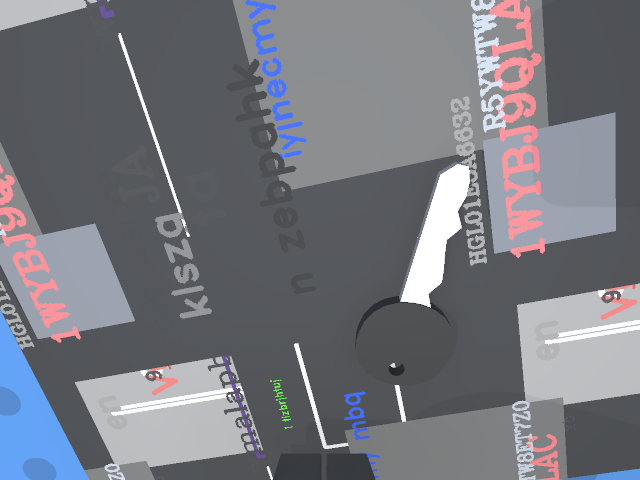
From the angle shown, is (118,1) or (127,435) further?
(127,435)

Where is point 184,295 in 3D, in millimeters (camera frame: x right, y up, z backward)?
(-33, -14, -116)

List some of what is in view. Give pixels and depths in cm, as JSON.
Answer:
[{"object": "book", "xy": [302, 211], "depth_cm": 10.7}, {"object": "key", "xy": [412, 312], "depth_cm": 11.2}]

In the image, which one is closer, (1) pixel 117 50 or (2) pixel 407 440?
(1) pixel 117 50

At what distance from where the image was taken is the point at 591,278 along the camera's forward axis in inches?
4.36

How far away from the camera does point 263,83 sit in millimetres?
98

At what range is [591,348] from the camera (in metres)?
0.117

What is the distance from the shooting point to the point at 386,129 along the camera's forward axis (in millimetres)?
100

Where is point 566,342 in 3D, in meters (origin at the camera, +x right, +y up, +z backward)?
(0.061, -0.025, -0.117)

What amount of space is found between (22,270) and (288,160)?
0.234ft

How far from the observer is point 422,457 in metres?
0.132

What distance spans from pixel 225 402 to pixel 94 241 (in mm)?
54

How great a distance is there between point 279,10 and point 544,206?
2.77 inches

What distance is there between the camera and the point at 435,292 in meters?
0.113

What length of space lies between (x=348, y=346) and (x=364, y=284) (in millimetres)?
18

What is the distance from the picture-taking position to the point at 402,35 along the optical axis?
0.093m

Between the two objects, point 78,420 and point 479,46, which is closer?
point 479,46

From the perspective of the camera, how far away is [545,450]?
0.425ft
